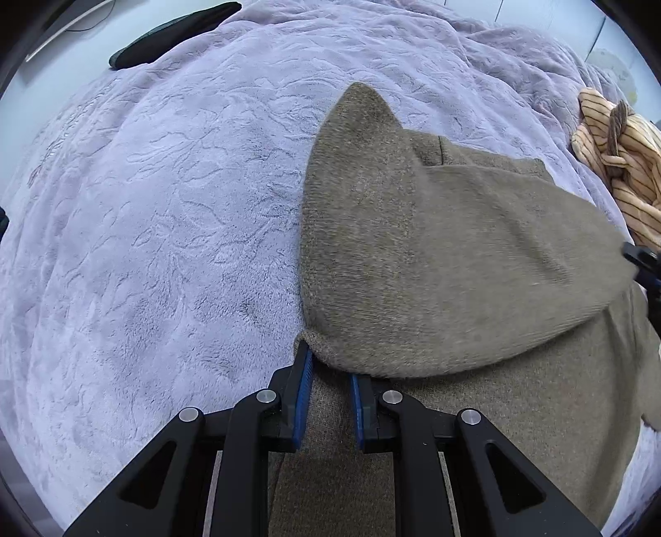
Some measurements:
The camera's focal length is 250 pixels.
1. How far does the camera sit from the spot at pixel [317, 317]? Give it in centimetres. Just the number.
11.2
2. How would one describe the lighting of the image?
Bright and fairly even
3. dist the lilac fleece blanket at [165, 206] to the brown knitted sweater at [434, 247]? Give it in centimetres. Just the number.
16.9
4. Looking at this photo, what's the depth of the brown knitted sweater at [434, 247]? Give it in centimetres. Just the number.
13.0
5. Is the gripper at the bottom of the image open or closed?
The gripper is open, with a visible gap between its two fingers.
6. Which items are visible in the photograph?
A brownish garment, a pale lilac blanket, a striped tan fabric item, a dark object near the top edge, and black robotic grippers are visible.
